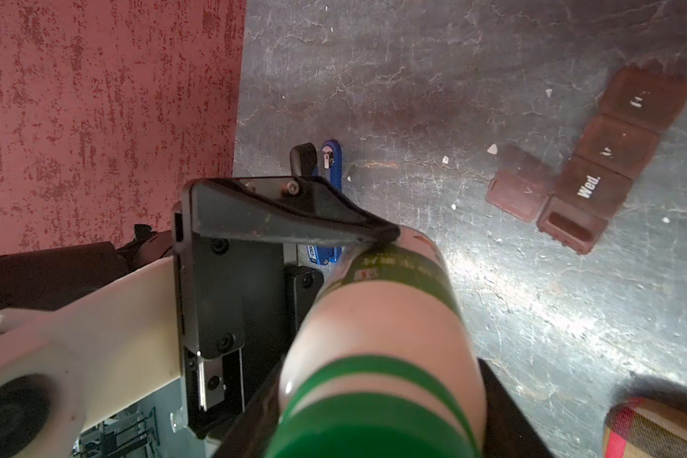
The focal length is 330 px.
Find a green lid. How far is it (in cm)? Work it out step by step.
Location: (415, 445)
Endpoints: (270, 444), (471, 444)
Size in pixels = 471 − 270 = 201 px
True size ≈ 3.4 cm
Depth = focal length × true size ÷ size in pixels = 330 × 3.4 ÷ 201 = 5.6 cm
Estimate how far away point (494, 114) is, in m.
0.29
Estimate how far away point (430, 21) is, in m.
0.33
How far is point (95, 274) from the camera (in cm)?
16.9
